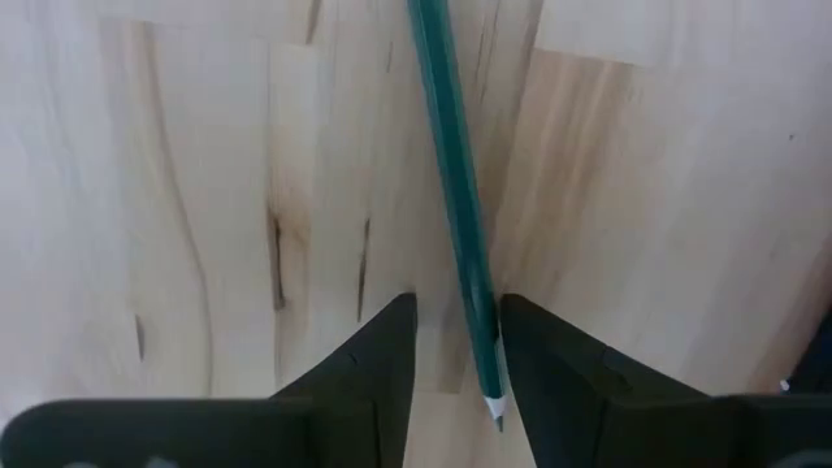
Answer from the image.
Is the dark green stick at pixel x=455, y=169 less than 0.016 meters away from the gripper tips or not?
no
